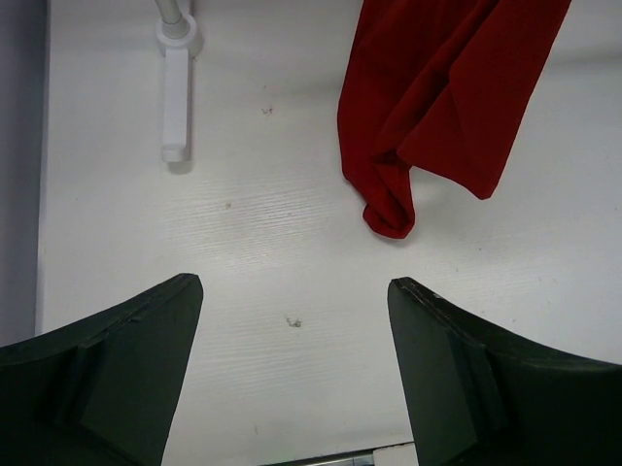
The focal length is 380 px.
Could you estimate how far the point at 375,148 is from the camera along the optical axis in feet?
1.43

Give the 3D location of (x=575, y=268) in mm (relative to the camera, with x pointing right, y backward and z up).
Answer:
(317, -442, -35)

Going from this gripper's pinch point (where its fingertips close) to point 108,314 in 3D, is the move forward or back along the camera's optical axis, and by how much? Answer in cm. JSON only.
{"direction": "back", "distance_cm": 5.1}

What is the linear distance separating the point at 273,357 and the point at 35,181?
38.0 centimetres

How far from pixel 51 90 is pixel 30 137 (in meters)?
0.07

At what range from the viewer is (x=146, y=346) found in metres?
0.10

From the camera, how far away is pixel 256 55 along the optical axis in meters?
0.51

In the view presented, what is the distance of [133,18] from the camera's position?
52.7 centimetres

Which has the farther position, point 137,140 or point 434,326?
point 137,140

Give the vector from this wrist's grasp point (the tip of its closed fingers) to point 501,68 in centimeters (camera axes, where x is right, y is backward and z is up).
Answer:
(12.9, -8.9, 12.5)

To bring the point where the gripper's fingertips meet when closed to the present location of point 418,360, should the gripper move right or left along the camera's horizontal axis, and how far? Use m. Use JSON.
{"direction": "right", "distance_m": 0.039}

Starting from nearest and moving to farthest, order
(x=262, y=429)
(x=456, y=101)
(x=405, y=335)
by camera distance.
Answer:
(x=405, y=335) < (x=456, y=101) < (x=262, y=429)

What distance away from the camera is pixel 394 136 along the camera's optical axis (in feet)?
1.32

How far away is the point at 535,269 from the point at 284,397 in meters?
0.33

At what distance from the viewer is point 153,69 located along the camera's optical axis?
20.00 inches

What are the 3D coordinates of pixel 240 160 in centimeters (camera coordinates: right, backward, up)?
(-8.4, -47.7, 9.8)

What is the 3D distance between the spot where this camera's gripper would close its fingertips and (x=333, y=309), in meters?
0.29

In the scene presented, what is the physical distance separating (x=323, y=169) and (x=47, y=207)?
345 mm

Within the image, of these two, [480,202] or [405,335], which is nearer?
[405,335]

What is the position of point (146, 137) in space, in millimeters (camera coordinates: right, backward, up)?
(-206, -485, 130)

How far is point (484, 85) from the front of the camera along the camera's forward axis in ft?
0.83

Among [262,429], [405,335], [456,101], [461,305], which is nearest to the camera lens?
[405,335]

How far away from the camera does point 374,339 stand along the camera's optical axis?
1.393 feet

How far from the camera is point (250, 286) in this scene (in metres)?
0.44

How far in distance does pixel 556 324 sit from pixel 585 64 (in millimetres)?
356

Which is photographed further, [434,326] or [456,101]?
[456,101]

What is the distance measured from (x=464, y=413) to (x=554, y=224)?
0.46 meters
